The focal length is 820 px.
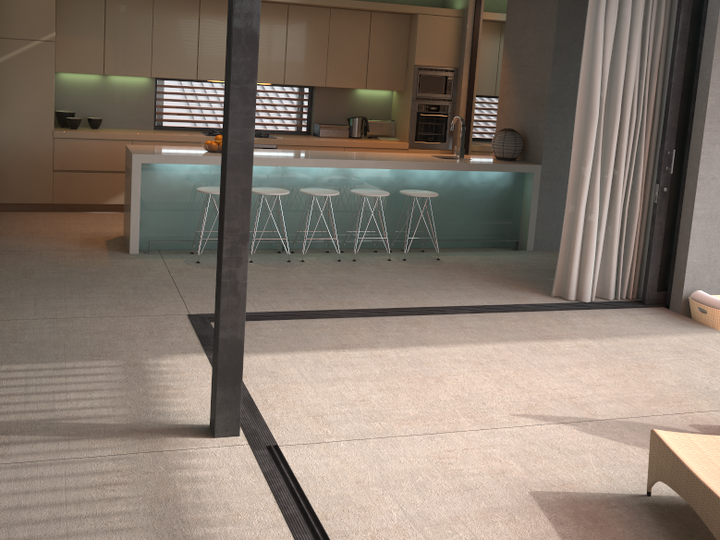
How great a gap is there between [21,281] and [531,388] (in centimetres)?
382

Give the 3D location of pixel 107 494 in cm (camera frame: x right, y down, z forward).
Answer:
(-101, 89, 330)

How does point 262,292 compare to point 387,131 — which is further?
point 387,131

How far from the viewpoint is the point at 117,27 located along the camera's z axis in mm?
8784

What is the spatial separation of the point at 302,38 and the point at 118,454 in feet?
22.7

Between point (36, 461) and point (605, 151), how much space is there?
16.1 ft

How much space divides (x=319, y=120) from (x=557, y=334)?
5.28 metres

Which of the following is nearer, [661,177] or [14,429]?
[14,429]

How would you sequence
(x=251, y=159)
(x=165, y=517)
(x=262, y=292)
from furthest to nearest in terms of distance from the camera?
1. (x=262, y=292)
2. (x=251, y=159)
3. (x=165, y=517)

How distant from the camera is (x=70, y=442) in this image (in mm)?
3696

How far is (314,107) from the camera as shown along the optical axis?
10194mm

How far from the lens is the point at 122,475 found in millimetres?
3453

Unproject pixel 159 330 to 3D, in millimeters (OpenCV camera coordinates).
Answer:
(-1295, 390, 5270)

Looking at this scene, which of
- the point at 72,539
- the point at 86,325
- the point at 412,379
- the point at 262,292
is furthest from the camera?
the point at 262,292

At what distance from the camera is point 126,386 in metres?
4.36

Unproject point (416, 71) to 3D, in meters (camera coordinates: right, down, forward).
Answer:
(0.70, -2.43, 9.89)

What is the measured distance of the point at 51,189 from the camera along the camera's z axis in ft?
28.8

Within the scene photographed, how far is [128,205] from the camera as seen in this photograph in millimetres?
7413

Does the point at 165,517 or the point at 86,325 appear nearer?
the point at 165,517

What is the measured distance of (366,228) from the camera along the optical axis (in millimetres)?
7603

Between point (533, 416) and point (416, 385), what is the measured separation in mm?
677

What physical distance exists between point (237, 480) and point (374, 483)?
1.93 feet

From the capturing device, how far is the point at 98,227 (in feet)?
27.1
